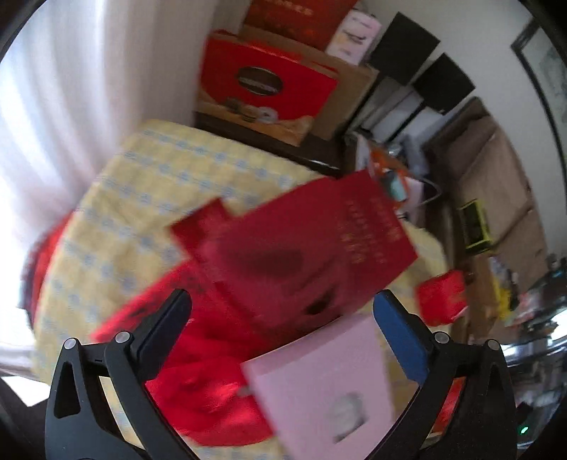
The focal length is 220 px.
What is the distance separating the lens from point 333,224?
0.563ft

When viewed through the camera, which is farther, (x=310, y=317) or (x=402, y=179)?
(x=402, y=179)

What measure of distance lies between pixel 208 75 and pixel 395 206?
65.9cm

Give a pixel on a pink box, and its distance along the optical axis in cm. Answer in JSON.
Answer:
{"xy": [326, 382], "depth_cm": 13.9}

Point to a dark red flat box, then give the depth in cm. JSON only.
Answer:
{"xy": [312, 248], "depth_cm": 16.0}

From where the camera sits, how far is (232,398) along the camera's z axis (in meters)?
0.15

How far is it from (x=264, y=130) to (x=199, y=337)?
1.713 ft

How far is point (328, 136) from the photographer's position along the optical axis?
0.62 meters

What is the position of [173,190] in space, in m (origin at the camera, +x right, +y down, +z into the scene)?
(-0.122, -0.043, 0.223)

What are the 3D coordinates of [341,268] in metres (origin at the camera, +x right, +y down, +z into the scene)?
(0.054, 0.036, 0.188)

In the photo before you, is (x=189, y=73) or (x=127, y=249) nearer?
(x=127, y=249)

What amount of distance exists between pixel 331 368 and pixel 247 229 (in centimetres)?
12.6

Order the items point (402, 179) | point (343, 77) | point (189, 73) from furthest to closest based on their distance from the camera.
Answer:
point (402, 179), point (343, 77), point (189, 73)

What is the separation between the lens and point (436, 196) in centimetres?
65.8

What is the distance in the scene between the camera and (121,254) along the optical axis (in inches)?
6.88

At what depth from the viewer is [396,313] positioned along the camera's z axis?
0.265 feet

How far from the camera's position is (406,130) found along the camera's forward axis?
858 mm

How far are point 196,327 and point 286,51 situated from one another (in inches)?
21.25

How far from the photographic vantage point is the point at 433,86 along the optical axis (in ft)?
1.68
